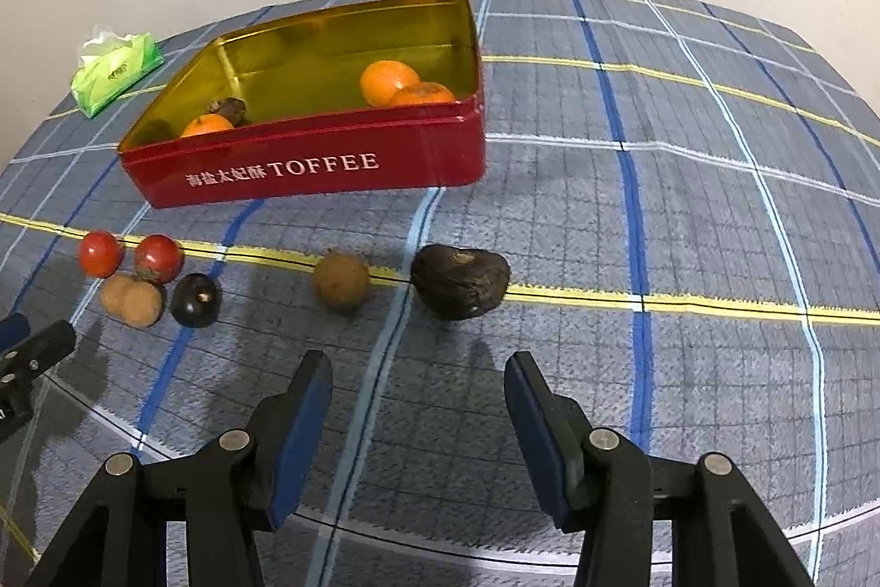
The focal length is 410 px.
Q1. In the real world, how wide is the lone brown fruit at (x=341, y=281)? Use a full sentence.
A1. The lone brown fruit at (x=341, y=281) is approximately 0.025 metres in width.

Q2. Hey, how wide's the wrinkled dark fruit at (x=461, y=281)? Use a full sentence.
A2. The wrinkled dark fruit at (x=461, y=281) is approximately 0.038 metres in width.

Q3. How much distance separates the camera from the red tin at (x=313, y=166)? Use a full sentence.
A3. The z-distance from the camera to the red tin at (x=313, y=166) is 0.209 metres.

Q4. If I drew a straight line from the wrinkled dark fruit at (x=461, y=281) to the red tin at (x=313, y=166), how long would it be? Use a full sentence.
A4. The distance separating the wrinkled dark fruit at (x=461, y=281) and the red tin at (x=313, y=166) is roughly 0.109 metres.

